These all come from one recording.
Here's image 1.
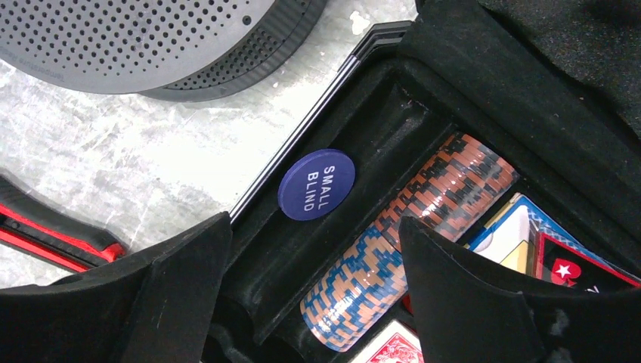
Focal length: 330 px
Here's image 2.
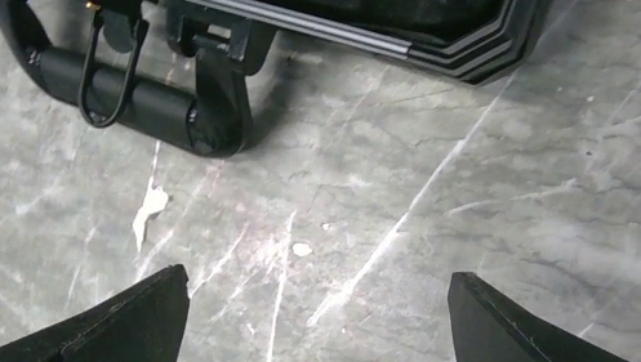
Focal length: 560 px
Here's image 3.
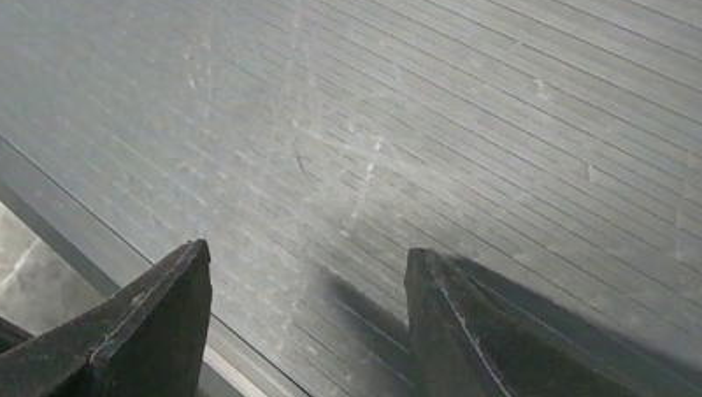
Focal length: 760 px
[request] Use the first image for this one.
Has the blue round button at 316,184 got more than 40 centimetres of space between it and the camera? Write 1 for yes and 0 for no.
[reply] 0
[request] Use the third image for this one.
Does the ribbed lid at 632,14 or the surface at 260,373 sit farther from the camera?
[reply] The surface at 260,373
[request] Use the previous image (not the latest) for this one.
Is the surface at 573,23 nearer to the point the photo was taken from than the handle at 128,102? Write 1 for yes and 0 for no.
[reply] 1
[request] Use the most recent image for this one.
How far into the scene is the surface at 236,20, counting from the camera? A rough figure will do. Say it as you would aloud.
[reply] Eighteen centimetres
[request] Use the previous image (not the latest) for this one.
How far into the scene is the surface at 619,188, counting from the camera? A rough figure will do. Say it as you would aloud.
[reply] Eighteen centimetres
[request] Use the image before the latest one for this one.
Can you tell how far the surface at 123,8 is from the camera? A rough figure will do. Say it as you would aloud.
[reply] Twenty-three centimetres
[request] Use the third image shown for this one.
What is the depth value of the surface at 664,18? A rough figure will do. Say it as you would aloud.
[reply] Thirteen centimetres
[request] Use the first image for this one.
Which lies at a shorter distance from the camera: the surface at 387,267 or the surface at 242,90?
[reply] The surface at 387,267
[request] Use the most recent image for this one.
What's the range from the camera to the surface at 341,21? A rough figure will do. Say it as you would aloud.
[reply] Seventeen centimetres
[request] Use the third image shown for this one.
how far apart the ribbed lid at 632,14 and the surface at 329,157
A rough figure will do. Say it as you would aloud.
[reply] Seven centimetres
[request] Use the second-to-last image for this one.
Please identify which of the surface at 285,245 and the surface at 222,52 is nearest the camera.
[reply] The surface at 222,52
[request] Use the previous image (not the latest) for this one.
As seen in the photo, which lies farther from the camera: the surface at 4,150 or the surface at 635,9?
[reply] The surface at 4,150
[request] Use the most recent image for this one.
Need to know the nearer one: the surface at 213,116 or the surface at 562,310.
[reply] The surface at 562,310
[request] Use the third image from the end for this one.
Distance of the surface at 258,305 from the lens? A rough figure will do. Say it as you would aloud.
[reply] Twenty-one centimetres
